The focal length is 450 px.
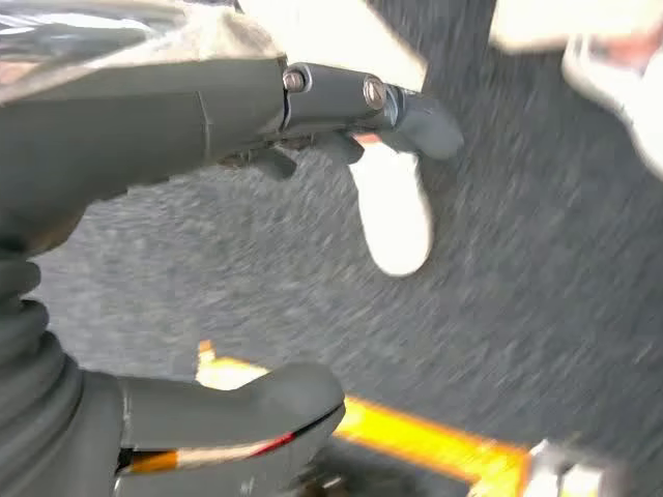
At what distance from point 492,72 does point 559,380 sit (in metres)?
0.457

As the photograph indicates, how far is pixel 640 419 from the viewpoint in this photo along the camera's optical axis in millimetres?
592

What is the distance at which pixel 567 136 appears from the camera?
0.629 metres

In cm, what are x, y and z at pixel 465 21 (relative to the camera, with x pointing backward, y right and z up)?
(-67.3, 20.3, 34.3)

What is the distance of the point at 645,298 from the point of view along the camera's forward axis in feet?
1.951

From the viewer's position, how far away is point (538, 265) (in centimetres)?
63.6

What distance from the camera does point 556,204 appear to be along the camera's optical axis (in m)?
0.631

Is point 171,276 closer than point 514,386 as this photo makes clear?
No

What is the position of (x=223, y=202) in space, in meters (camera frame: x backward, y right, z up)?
(-0.791, -0.189, 0.080)

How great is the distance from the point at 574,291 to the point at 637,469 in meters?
0.253

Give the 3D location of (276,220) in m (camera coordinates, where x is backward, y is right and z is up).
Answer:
(-0.760, -0.093, 0.048)

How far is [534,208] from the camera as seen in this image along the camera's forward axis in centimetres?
63.9

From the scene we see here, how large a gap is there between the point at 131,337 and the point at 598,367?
0.778 m

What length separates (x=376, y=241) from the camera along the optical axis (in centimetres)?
67.9

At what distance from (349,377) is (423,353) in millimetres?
124

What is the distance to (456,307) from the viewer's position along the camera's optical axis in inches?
26.31

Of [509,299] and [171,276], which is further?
[171,276]

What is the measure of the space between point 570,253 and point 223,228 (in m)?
0.553

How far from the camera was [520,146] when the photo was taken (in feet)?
2.124

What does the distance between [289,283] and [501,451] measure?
1.350ft
